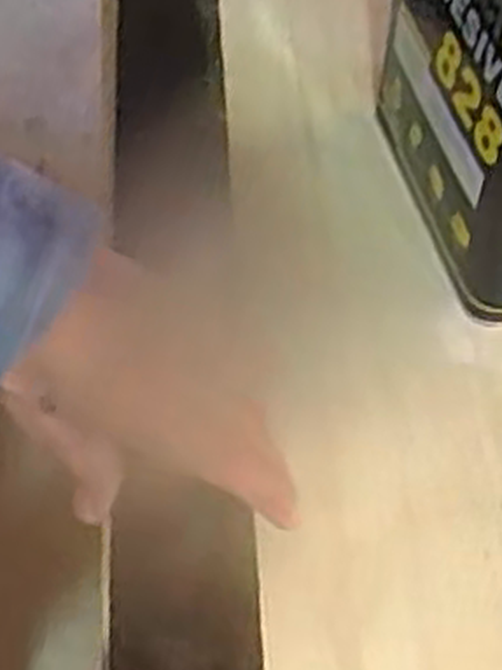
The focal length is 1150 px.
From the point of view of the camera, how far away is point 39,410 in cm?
44.6

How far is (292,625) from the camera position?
0.47 meters

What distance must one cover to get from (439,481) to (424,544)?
0.098ft

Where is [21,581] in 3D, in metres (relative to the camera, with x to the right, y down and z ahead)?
(-0.258, 0.279, 1.332)

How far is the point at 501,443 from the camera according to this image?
0.51 metres

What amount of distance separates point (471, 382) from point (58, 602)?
905mm

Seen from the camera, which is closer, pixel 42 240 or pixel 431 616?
pixel 42 240

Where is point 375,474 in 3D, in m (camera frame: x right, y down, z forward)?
(0.055, 0.062, 0.507)

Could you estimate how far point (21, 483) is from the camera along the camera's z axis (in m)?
1.31

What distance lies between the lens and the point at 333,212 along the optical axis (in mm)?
594

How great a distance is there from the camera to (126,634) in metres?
0.46

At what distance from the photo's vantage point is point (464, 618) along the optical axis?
18.46 inches

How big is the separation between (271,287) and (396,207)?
0.251ft

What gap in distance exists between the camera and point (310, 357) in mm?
549

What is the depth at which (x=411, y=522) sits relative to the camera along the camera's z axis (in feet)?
1.62

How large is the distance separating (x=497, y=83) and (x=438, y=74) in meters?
0.07

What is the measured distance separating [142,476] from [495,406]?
0.17 m

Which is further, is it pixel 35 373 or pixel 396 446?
pixel 396 446

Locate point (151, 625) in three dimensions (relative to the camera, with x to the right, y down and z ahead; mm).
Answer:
(-38, 113, 456)

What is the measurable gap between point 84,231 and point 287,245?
0.570ft
